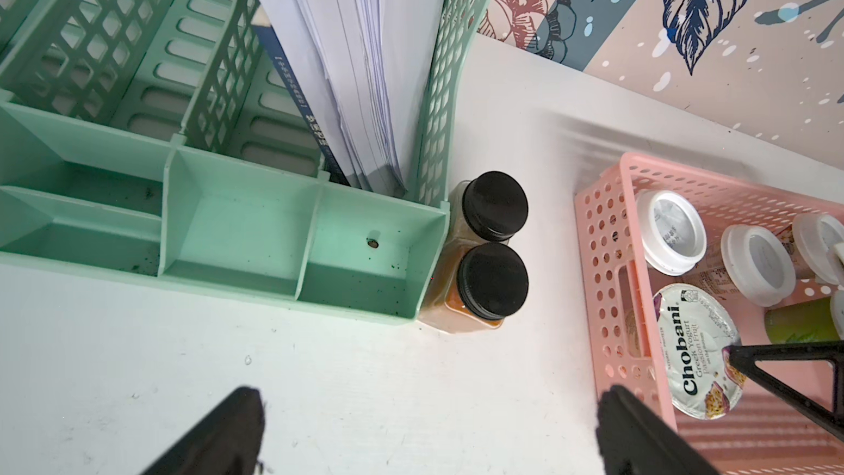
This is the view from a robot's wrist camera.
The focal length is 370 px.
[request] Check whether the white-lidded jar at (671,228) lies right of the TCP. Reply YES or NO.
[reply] YES
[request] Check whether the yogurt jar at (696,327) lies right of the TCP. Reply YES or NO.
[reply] YES
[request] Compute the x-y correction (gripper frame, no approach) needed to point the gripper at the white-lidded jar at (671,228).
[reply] right by 21.5 centimeters; down by 8.7 centimeters
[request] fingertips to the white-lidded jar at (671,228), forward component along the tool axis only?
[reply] 21.6 centimeters
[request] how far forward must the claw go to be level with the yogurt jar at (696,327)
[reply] 15.7 centimeters
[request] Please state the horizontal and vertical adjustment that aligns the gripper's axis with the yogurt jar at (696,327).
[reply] right by 21.7 centimeters; down by 13.9 centimeters
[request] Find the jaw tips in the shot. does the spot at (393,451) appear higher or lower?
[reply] lower
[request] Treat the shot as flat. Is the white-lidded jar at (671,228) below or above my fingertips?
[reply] above
